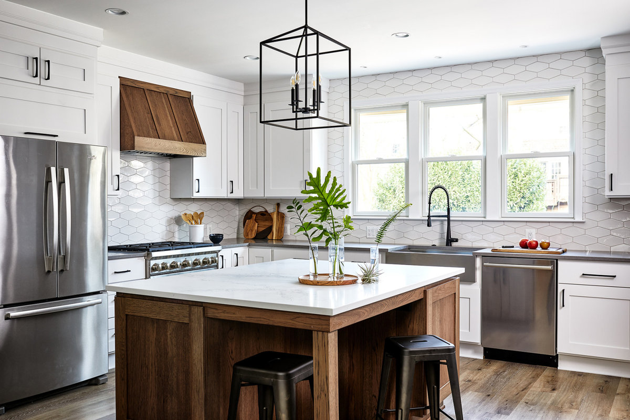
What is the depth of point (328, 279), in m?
2.668
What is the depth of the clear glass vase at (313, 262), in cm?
286.5
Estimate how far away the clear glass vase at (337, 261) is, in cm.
277.5
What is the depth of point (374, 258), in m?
2.814
